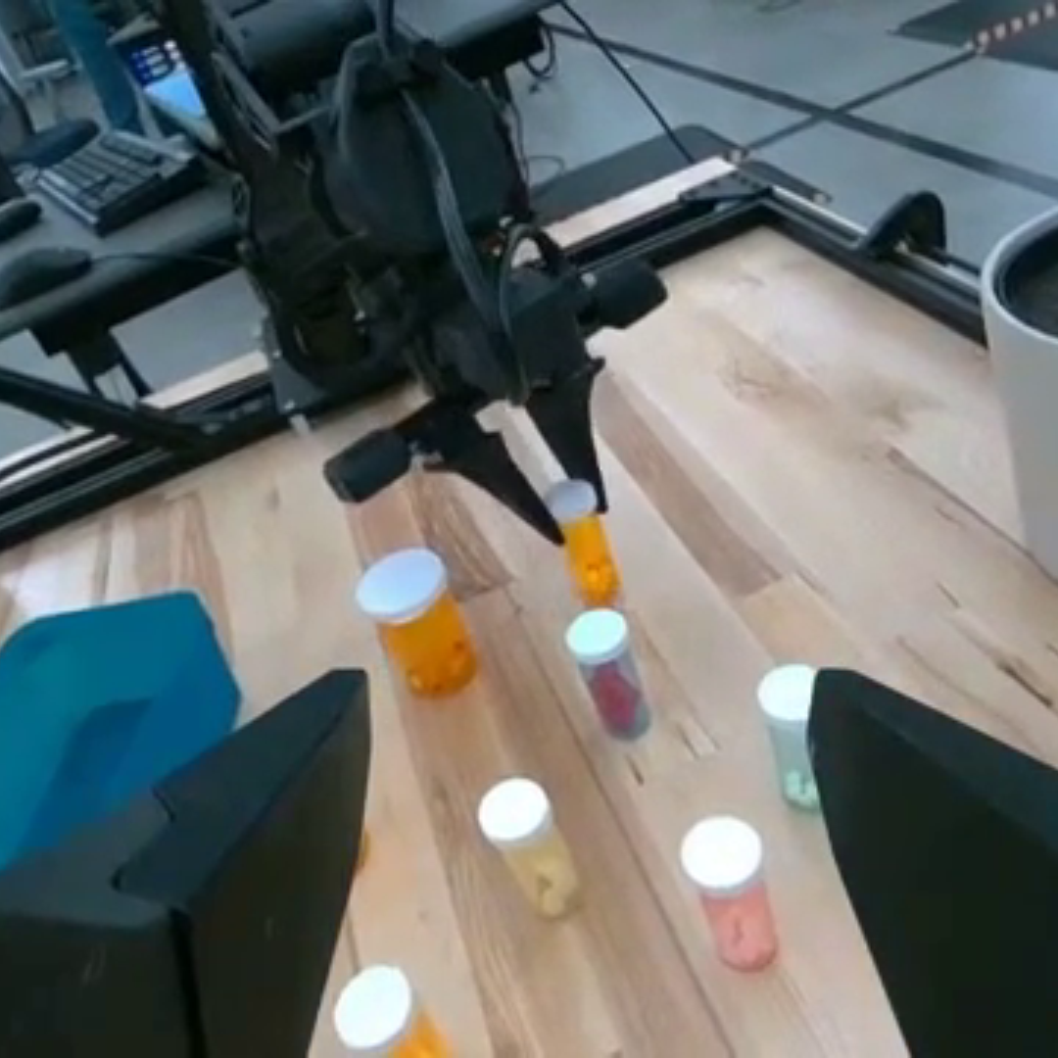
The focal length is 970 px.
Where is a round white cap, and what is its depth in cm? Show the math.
Pixel: (512, 812)
Endpoints: (488, 838), (540, 786)
Size in pixels = √((540 − 488)² + (838 − 786)²) = 74 px
True size ≈ 2.6 cm
Distance from the camera = focal length × true size ÷ size in pixels = 970 × 2.6 ÷ 74 = 34.1 cm
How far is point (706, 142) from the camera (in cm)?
349.3
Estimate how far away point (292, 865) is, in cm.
8.2
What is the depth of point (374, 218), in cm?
35.8
